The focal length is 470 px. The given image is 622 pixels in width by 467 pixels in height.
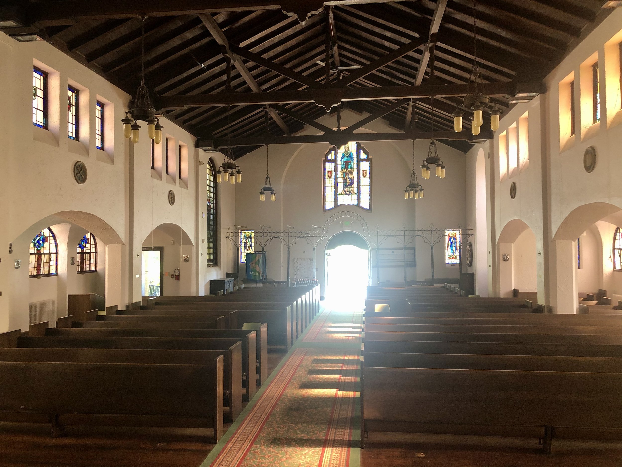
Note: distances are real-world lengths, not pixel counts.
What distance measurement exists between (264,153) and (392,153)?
4822 millimetres

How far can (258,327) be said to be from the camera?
7164mm

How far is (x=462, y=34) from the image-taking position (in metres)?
8.84

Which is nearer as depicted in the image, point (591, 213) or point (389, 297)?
point (591, 213)

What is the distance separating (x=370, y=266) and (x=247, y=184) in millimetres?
5614

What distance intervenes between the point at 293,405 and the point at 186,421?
1.51 m

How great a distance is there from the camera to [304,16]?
5871mm

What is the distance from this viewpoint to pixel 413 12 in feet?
28.5

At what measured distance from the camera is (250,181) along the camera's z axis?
17.9m

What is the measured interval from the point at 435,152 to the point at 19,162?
8.97 meters

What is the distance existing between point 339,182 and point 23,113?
1223 cm

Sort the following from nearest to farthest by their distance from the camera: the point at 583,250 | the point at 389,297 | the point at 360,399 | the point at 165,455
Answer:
the point at 165,455 < the point at 360,399 < the point at 389,297 < the point at 583,250

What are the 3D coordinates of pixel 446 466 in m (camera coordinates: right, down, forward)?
(1.14, 1.96, 3.92)

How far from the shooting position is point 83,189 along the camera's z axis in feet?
27.7

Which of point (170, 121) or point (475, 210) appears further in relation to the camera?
point (475, 210)

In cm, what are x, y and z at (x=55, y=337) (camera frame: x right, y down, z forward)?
(-309, 126, 564)

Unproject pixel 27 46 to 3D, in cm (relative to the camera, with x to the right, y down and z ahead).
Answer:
(-429, -282, 707)

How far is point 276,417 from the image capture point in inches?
204

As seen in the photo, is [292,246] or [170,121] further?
[292,246]

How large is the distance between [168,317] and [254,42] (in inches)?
237

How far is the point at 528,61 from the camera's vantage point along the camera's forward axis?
29.3 ft

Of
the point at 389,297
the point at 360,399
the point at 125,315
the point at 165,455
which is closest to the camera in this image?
the point at 165,455

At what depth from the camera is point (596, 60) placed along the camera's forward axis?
7426mm
